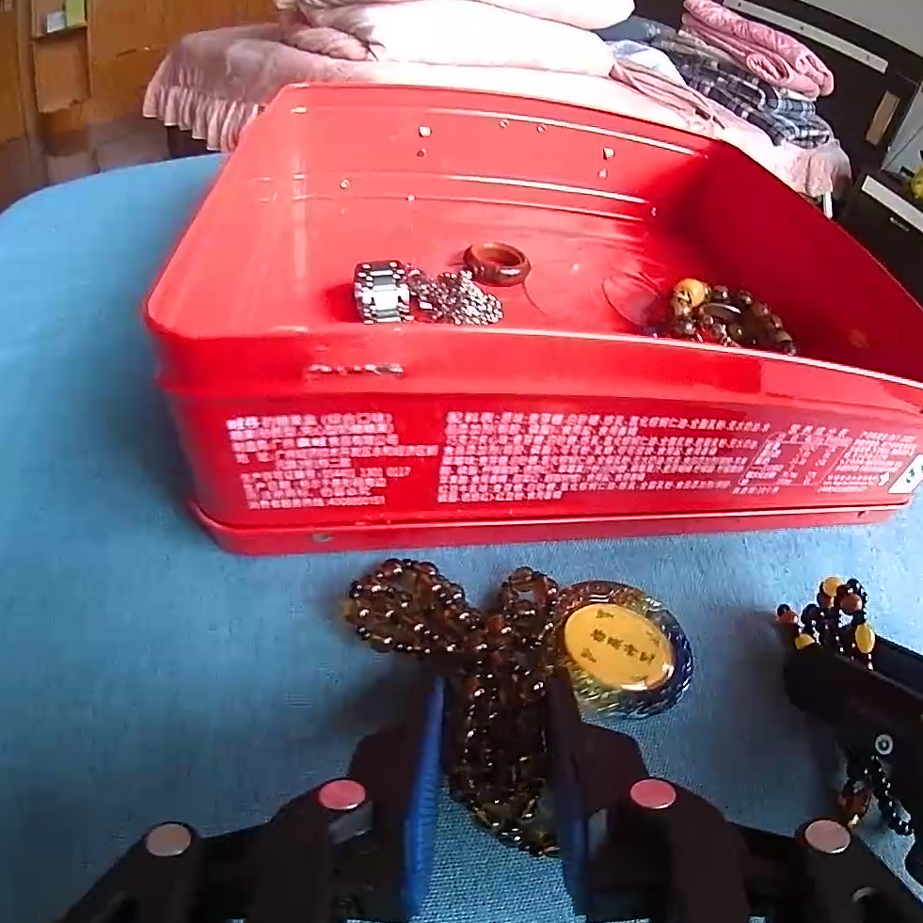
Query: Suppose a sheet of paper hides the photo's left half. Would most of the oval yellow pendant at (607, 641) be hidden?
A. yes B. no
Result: B
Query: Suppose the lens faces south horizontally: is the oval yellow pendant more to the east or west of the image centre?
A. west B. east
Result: A
